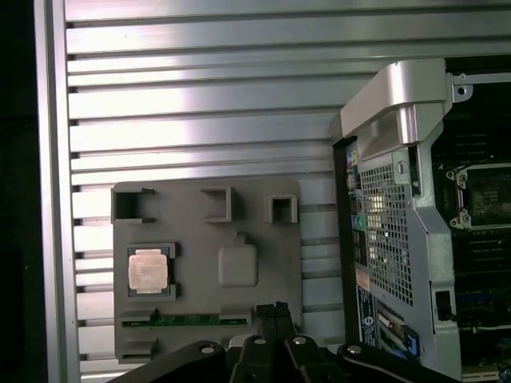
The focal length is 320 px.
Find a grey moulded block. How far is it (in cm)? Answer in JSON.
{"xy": [281, 207], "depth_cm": 36.1}
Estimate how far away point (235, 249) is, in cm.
23.3
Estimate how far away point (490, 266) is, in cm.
36.1
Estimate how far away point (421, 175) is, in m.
0.227
